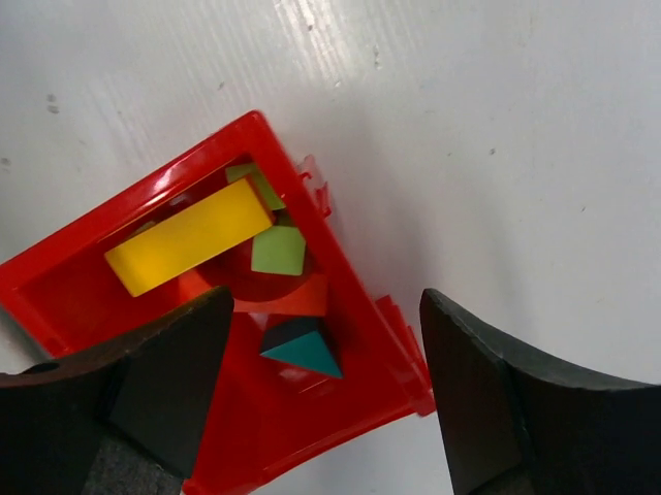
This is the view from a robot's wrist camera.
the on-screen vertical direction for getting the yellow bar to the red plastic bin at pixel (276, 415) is down
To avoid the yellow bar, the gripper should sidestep right.
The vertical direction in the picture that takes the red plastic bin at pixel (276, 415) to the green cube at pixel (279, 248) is up.
